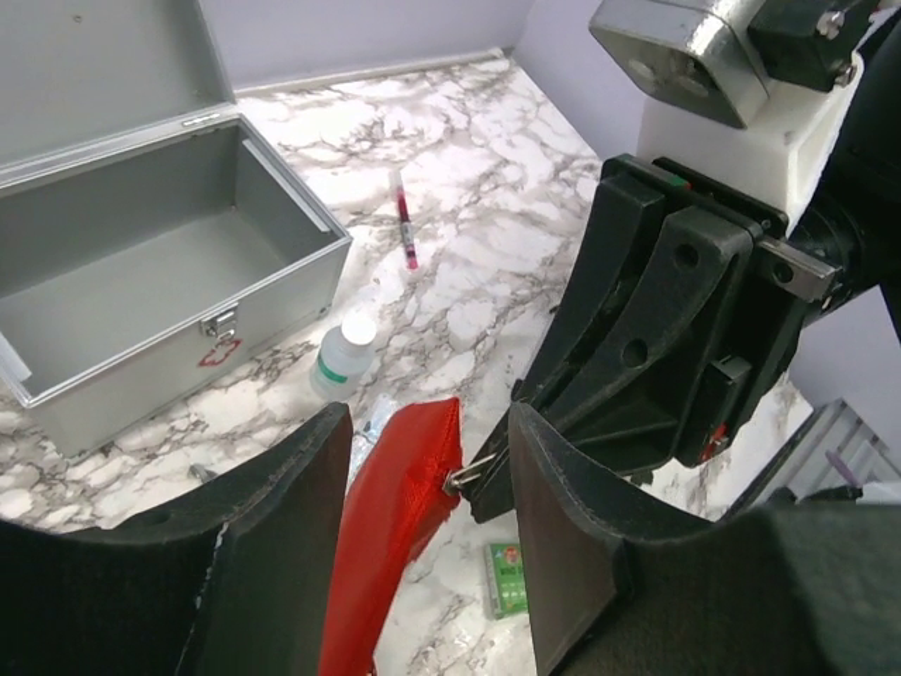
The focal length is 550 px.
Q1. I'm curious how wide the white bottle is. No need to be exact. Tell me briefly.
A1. It's about 4 centimeters across.

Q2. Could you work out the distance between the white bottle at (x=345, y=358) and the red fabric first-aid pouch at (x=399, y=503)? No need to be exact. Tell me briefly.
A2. Straight line: 28 centimeters.

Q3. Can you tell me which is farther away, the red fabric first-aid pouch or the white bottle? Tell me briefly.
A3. The white bottle is further.

